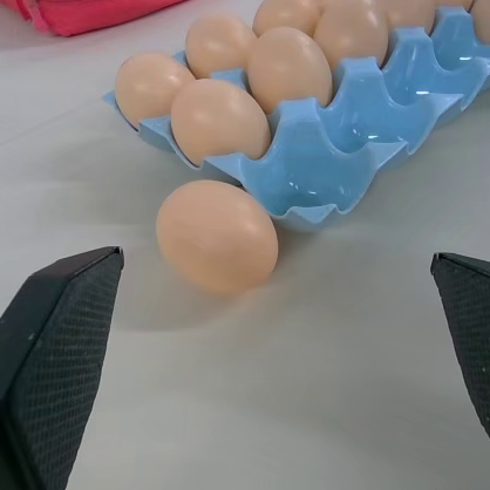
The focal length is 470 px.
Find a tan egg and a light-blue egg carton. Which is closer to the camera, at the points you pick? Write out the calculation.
Tan egg: at (216, 235), depth: about 16.3 cm
Light-blue egg carton: at (322, 161), depth: about 20.6 cm
Depths: 16.3 < 20.6
Closer: tan egg
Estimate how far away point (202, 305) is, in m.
0.178
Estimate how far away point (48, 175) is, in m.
0.252
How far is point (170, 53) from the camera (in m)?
0.361
